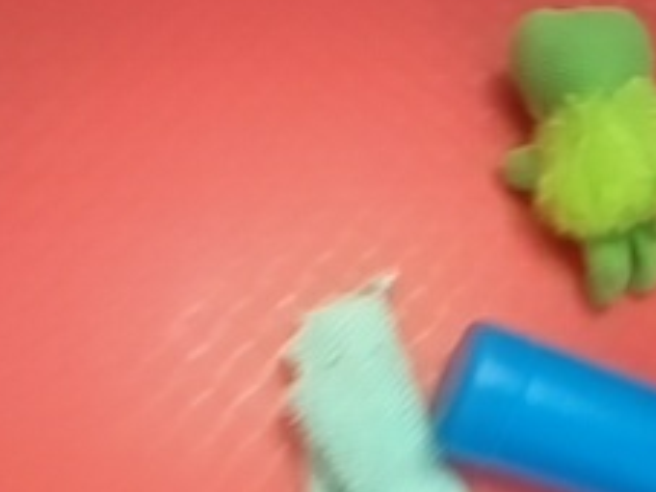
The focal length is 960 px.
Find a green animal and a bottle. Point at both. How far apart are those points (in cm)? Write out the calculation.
Green animal: pixel (605, 166), depth ≈ 23.4 cm
Bottle: pixel (527, 412), depth ≈ 21.8 cm
Difference in the image plane ≈ 6.3 cm
Depth difference = 23.4 − 21.8 = 1.6 cm
Total distance = √(difference in the image plane² + depth difference²) = √(6.3² + 1.6²) = 6.5 cm
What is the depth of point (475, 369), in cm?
22.0
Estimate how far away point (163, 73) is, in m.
0.261
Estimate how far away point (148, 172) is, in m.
0.254
